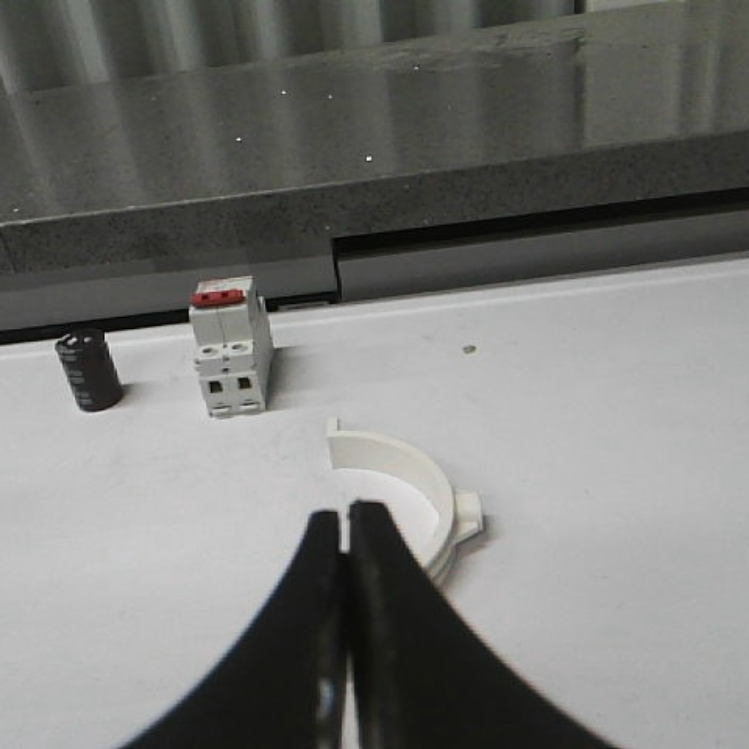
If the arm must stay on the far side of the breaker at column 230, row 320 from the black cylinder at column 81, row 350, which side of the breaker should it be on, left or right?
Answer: right
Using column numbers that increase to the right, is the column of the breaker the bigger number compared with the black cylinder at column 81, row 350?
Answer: yes
